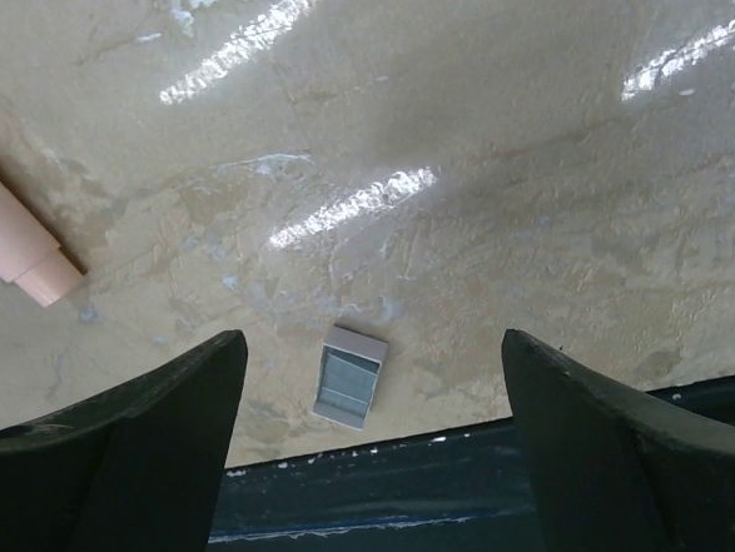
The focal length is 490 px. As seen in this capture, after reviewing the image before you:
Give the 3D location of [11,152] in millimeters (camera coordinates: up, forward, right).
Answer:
(61, 244, -175)

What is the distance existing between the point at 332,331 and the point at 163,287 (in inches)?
3.84

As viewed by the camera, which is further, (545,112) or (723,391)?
(723,391)

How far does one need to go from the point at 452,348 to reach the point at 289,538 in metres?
0.221

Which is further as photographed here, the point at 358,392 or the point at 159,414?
the point at 358,392

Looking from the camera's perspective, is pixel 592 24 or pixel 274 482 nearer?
pixel 592 24

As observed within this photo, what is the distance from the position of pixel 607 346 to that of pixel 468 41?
5.25 inches

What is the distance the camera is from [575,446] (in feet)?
0.315

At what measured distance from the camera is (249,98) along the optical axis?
0.193 m

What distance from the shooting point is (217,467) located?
0.124m

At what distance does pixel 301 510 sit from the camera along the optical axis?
336 millimetres

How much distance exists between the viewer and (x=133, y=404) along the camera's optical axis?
0.089 m

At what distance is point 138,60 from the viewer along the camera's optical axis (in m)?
0.198

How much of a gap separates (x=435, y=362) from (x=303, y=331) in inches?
2.68

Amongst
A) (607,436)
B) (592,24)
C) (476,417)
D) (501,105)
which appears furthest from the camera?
(476,417)

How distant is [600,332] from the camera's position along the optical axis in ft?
0.662

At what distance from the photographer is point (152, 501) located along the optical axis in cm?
9.0

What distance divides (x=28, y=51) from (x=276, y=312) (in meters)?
0.155

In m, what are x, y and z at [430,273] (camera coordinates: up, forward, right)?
(0.001, 0.211, 0.027)

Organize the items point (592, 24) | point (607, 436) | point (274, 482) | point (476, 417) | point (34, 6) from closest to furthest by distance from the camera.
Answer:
point (607, 436), point (592, 24), point (34, 6), point (476, 417), point (274, 482)

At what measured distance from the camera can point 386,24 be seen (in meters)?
0.165

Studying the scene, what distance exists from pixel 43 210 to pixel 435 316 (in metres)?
0.211

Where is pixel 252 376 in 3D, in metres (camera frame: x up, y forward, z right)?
(-0.057, 0.282, -0.066)
